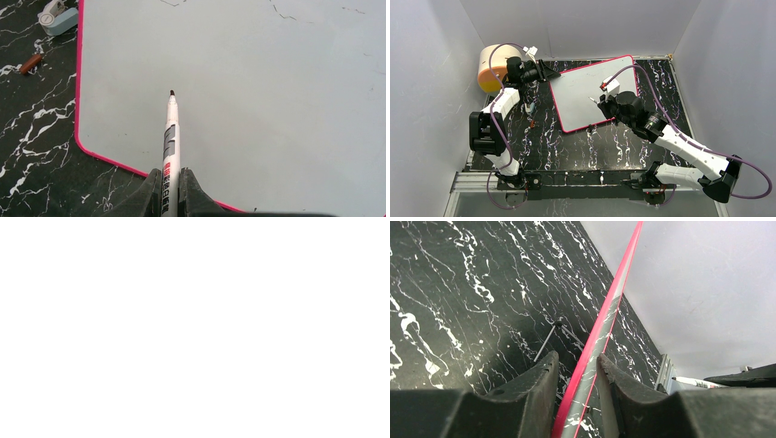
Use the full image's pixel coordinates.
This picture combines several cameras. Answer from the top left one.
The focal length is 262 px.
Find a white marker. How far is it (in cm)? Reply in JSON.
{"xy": [171, 147], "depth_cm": 15.4}
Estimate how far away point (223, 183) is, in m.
0.347
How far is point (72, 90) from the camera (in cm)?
43.5
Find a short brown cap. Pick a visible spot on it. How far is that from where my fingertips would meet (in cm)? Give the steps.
Where the fingertips would meet: pixel (172, 174), depth ≈ 14.9 cm
Short brown cap: pixel (30, 63), depth ≈ 43.8 cm
Ahead = object depth - fingertip depth = 43.8 - 14.9 = 28.9 cm
Right of the fingertips ≈ -25.6 cm
Down from the fingertips ≈ -15.4 cm
Total distance = sqrt(ahead^2 + right^2 + down^2) = sqrt(28.9^2 + (-25.6)^2 + (-15.4)^2) = 41.6 cm
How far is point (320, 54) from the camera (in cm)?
24.6
